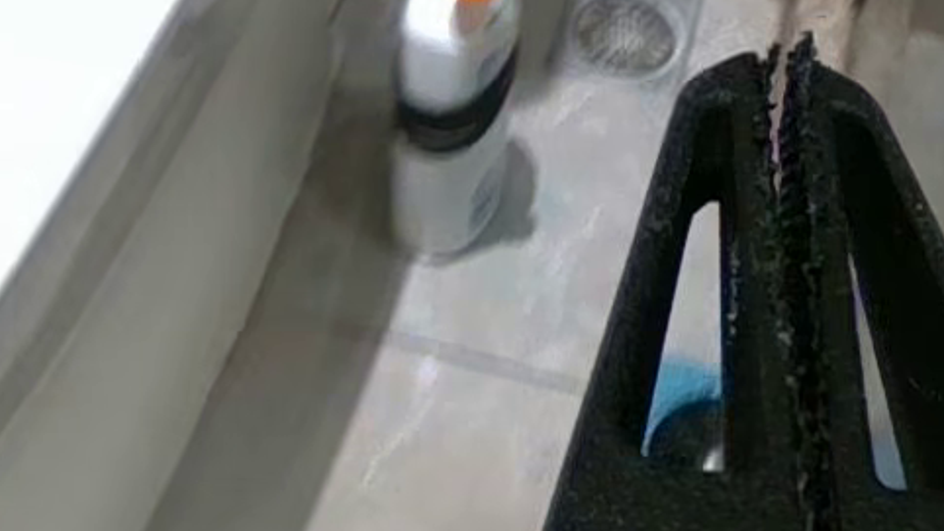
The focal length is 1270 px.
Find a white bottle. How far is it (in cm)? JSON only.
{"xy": [461, 4], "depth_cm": 62.9}
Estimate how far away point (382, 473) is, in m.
0.750
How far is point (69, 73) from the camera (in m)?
0.395
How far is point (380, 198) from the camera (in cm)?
84.9
